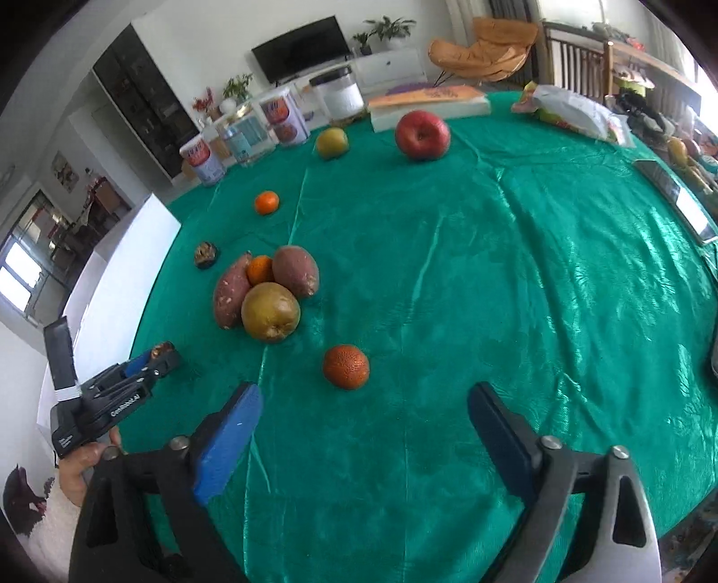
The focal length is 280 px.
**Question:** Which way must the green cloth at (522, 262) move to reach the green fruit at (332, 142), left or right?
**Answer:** left

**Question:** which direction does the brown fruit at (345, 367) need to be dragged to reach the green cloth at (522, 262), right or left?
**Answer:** right

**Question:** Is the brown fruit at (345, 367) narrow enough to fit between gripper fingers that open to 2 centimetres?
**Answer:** no

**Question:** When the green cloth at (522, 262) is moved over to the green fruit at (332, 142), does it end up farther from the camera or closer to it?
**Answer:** farther

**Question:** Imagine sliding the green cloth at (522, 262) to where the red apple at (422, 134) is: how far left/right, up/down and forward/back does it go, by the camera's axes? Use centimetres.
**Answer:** 6.2 to the left, 16.6 up and 7.4 forward

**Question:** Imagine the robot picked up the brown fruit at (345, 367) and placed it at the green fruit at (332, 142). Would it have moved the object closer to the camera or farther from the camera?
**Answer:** farther

